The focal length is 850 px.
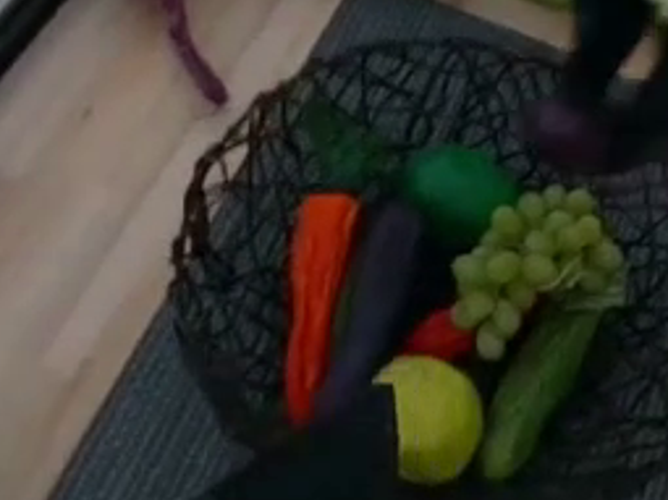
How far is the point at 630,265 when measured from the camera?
22.51 inches

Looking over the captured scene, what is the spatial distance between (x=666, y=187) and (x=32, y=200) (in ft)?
1.432

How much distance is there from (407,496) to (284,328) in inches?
5.11

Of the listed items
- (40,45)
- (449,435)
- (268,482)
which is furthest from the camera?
(40,45)

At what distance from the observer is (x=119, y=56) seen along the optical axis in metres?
0.657

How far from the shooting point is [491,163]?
1.784ft

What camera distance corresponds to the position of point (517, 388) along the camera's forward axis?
0.494 metres

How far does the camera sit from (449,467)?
0.465 m

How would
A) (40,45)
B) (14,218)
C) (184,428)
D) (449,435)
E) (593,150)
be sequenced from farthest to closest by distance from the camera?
1. (40,45)
2. (14,218)
3. (184,428)
4. (449,435)
5. (593,150)

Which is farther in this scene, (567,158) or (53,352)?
(53,352)

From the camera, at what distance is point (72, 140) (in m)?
0.625

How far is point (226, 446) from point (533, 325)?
0.200m

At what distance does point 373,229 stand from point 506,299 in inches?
3.65

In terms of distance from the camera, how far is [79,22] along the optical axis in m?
0.669

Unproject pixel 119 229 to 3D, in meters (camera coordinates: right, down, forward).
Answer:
(-0.136, -0.013, 0.594)

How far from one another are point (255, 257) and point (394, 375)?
141 mm

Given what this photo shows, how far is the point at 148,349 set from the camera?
0.555 meters

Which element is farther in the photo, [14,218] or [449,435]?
[14,218]

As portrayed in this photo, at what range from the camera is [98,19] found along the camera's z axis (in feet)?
2.202

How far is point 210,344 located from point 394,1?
12.58 inches

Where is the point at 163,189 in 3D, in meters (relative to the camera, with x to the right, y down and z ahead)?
(-0.110, -0.040, 0.608)

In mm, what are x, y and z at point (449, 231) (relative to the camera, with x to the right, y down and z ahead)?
(74, -12, 536)
